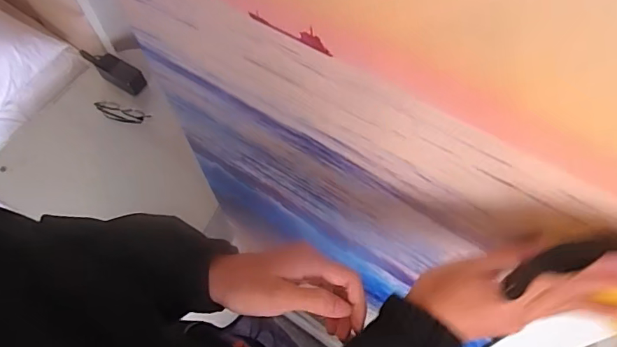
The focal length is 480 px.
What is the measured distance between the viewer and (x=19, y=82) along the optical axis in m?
1.240

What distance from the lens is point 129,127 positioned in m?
1.354

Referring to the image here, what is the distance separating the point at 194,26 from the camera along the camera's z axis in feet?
1.476

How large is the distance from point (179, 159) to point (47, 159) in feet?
1.134

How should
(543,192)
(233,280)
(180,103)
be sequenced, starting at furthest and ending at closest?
(180,103)
(233,280)
(543,192)

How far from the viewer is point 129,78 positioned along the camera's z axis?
116.4 centimetres

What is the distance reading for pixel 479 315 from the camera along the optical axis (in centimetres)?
34.8

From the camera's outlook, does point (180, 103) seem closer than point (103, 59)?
Yes

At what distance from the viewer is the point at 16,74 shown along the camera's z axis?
4.039ft

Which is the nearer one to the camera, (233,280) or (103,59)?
(233,280)

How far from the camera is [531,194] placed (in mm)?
339

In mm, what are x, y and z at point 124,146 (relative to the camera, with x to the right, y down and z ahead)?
(-524, -76, 1359)

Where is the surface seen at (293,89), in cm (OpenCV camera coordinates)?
(-1.3, -7.5, 42.5)

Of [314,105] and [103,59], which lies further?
[103,59]

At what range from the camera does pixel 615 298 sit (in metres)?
0.327

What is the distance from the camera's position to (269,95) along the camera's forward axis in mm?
462

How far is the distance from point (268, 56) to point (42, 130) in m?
1.107

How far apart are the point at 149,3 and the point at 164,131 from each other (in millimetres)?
936

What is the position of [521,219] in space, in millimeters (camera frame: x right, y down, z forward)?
(164, 35, 365)

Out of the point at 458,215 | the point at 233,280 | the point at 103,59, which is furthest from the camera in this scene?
the point at 103,59

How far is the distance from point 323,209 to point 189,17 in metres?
0.281

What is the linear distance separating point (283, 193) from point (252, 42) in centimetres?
27.8

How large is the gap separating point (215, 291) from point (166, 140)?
107.3 cm
